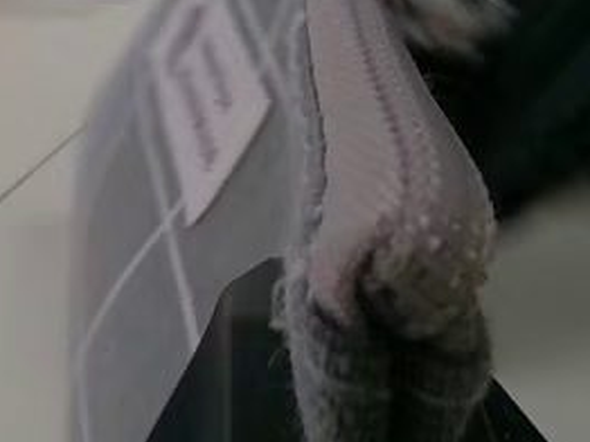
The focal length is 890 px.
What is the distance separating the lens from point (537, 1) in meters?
0.112

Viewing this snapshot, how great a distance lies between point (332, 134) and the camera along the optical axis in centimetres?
6.9

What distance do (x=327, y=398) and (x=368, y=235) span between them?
0.011 metres

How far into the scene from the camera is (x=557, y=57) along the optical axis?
0.110 m

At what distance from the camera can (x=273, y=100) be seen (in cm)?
12.4

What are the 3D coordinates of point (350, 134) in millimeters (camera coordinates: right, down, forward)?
(4, -7, 68)

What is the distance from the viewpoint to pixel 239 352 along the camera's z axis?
6.8cm

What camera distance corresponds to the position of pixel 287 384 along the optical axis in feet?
0.217

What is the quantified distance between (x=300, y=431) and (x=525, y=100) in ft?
0.206

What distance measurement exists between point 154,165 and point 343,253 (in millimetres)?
105

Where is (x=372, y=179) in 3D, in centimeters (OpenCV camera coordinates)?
(0.5, -0.3, 6.2)

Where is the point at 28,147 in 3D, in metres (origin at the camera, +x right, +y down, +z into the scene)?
(-0.098, -0.027, 0.320)

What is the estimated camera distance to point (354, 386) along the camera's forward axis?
0.058 metres

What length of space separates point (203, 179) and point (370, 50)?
0.064 metres

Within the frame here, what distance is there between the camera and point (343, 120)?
70 mm

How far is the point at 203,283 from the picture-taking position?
0.131 meters
